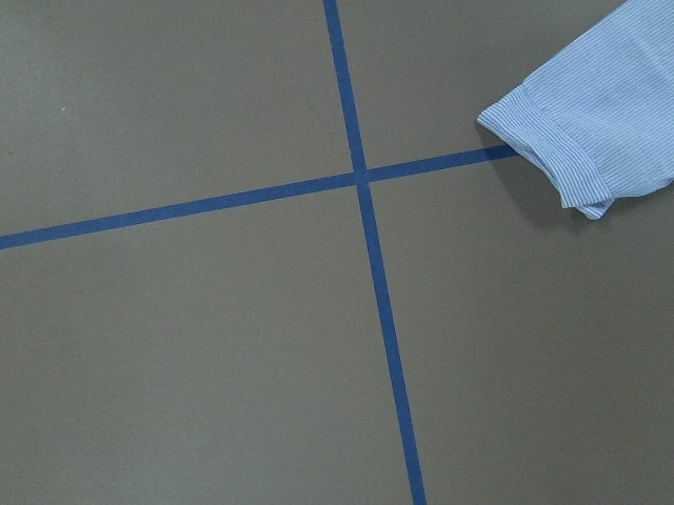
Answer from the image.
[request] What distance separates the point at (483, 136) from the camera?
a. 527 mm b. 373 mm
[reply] b.
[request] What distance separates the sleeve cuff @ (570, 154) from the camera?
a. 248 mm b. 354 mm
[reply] b.
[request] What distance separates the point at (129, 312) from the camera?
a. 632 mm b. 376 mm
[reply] b.
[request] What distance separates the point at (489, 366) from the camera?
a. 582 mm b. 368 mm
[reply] b.
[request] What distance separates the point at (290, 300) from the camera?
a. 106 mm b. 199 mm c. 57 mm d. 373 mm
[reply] d.
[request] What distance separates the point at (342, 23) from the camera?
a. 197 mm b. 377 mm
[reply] b.
